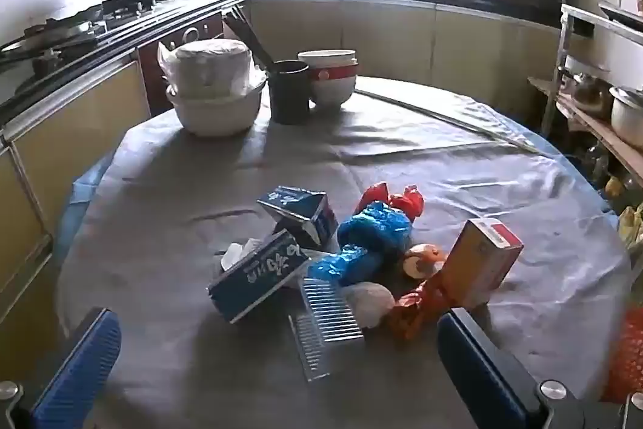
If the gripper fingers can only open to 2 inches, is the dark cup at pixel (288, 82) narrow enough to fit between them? No
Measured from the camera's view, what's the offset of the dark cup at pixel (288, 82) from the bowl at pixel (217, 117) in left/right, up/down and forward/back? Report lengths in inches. Right 4.8 inches / up 2.8 inches / forward 1.1 inches
